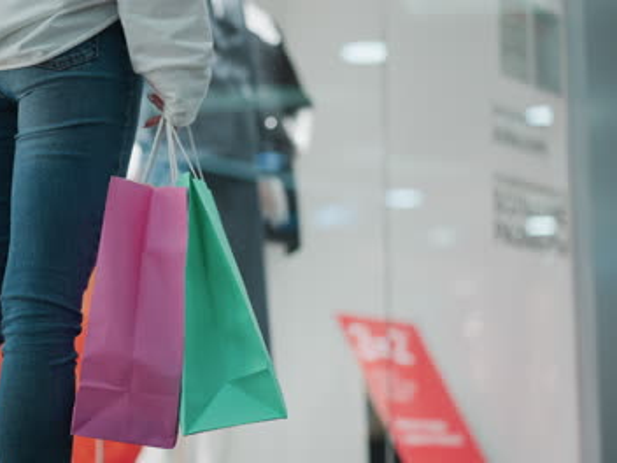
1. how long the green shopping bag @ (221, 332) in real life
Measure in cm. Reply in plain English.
The longest measurement of the green shopping bag @ (221, 332) is around 38 cm.
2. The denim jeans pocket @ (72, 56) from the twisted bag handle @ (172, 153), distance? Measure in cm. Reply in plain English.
Going straight from the denim jeans pocket @ (72, 56) to the twisted bag handle @ (172, 153) covers 22 cm.
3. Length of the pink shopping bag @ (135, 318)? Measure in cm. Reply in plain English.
In the real world, the longest dimension of the pink shopping bag @ (135, 318) is about 38 cm.
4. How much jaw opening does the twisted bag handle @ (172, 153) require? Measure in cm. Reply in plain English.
In reality, the twisted bag handle @ (172, 153) is 10 cm wide.
